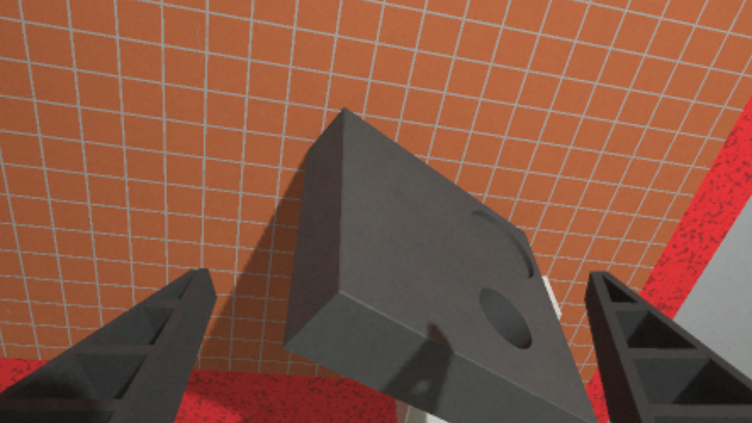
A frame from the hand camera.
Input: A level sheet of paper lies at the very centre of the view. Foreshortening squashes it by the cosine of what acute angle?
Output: around 36°
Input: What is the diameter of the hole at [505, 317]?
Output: around 2.9 cm
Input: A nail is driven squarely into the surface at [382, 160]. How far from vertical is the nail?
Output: around 90°
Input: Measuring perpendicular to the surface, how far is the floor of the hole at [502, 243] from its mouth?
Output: around 0.3 cm
